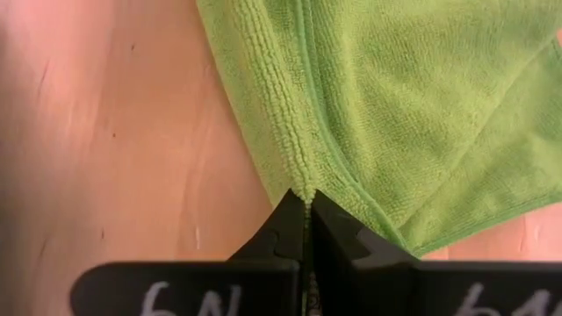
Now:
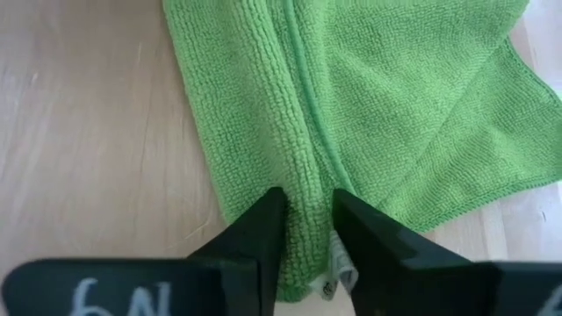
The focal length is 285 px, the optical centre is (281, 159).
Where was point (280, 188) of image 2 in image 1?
moved
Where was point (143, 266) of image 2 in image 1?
on the gripper
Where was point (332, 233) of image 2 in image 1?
moved
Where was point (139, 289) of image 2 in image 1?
on the gripper
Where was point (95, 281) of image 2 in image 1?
on the gripper
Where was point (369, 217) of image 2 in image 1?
on the gripper
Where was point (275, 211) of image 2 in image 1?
on the gripper
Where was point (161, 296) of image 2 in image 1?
on the gripper
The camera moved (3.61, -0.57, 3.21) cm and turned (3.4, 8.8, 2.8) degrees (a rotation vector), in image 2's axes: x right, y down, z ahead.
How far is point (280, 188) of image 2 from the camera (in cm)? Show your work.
Match in image 1: it moved, so can't triangulate
Depth ≈ 10.6 cm
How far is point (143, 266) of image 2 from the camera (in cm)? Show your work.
Match in image 1: it moves with the camera, so can't triangulate
Depth ≈ 3.5 cm
